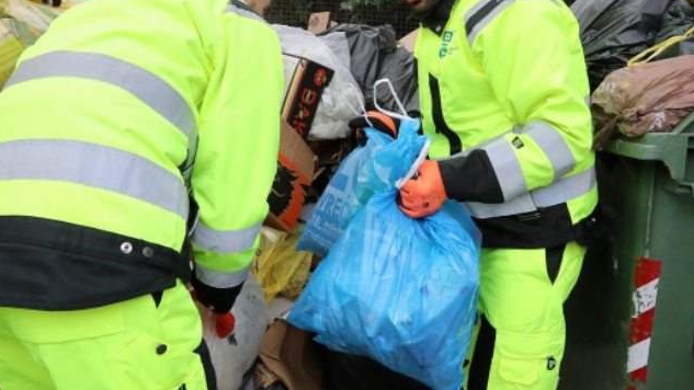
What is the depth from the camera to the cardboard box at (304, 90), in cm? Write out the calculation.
Edge pixels: (305, 58), (305, 139)
Physical size across the line of sight ~ 34.6 cm
Apparent size = 139 - 58 = 81 px
Focal length ~ 610 px
Distance from the camera = focal length * physical size / apparent size = 610 * 34.6 / 81 = 260.6 cm
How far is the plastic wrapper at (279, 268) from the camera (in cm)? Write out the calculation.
Edge pixels: (270, 227), (270, 303)
Physical size across the line of sight ~ 31.8 cm
Apparent size = 303 - 227 = 76 px
Distance from the camera = focal length * physical size / apparent size = 610 * 31.8 / 76 = 255.2 cm
